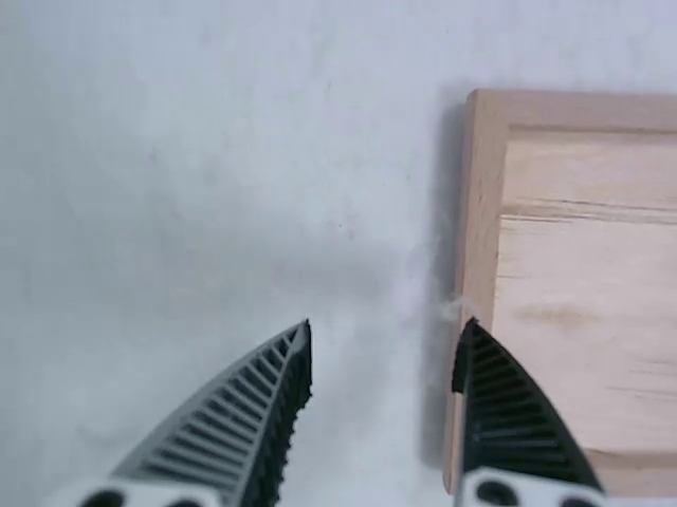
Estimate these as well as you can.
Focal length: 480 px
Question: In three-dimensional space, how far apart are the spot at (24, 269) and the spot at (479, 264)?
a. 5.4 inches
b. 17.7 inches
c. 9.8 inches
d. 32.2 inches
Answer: a

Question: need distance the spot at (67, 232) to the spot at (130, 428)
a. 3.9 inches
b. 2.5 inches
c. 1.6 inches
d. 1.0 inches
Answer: b

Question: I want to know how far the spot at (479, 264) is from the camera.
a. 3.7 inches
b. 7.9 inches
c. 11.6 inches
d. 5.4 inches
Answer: d

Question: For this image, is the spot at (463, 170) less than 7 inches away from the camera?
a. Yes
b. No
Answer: a

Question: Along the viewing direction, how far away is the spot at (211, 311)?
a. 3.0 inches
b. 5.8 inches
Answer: b

